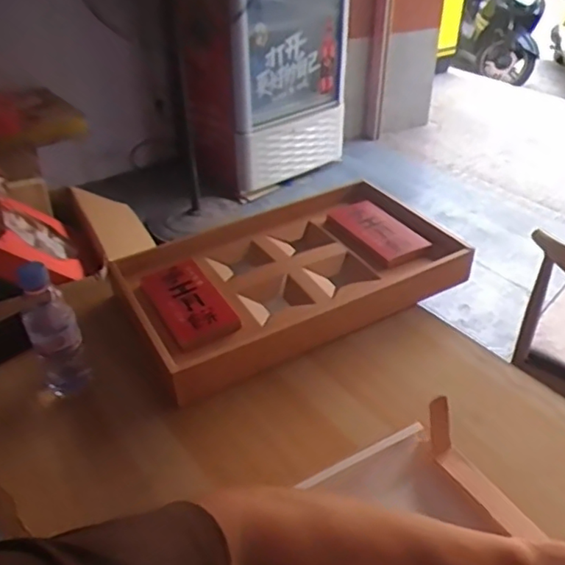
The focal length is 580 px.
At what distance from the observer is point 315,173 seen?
9.612 ft

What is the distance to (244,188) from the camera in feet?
8.794

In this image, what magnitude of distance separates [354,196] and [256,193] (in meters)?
1.728

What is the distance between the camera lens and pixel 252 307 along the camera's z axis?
0.821 m

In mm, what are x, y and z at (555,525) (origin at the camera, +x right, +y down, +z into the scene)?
(277, 247, 594)

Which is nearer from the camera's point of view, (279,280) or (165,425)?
(165,425)

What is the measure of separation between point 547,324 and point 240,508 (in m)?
1.070

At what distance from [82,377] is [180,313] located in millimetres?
151

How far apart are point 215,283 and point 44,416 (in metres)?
0.274

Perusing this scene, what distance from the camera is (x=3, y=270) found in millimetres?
1202

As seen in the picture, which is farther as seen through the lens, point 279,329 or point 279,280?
point 279,280

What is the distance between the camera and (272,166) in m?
2.737

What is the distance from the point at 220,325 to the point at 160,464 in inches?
7.93

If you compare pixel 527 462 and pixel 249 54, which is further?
pixel 249 54

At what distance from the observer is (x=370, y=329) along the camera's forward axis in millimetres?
813

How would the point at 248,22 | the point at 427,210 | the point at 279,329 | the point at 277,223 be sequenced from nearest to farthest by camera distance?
1. the point at 279,329
2. the point at 277,223
3. the point at 248,22
4. the point at 427,210

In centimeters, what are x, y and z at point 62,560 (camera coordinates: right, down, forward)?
(-13.1, 16.6, 34.9)

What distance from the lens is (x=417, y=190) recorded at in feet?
9.395

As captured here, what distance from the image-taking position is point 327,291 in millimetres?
852

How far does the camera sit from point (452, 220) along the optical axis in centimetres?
263.6

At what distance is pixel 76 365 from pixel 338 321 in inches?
13.77

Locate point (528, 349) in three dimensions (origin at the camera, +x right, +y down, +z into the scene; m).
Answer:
(0.517, 0.140, 1.230)

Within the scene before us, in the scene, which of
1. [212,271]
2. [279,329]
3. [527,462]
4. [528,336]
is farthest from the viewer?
[528,336]
